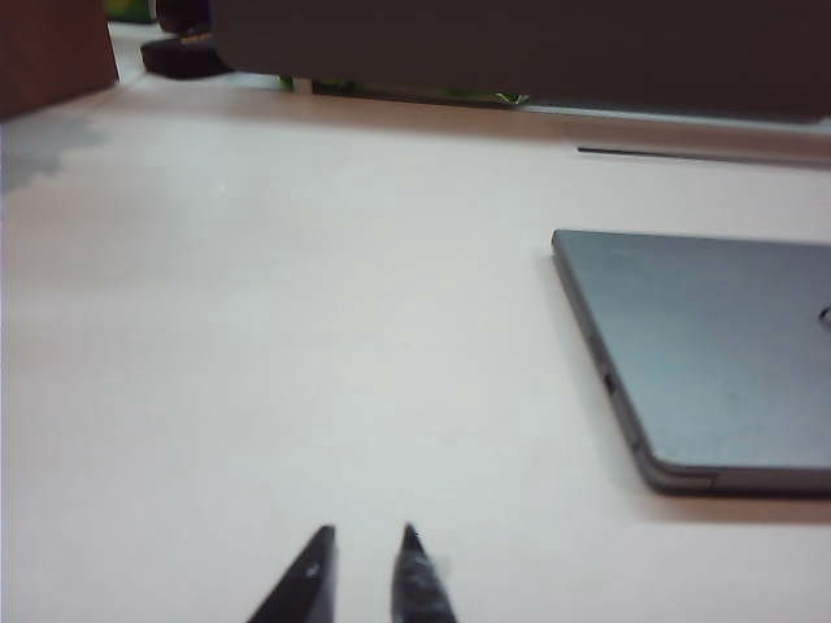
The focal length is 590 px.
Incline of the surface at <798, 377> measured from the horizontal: 1°
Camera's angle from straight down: 55°
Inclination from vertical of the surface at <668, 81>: 2°
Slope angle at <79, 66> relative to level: 87°
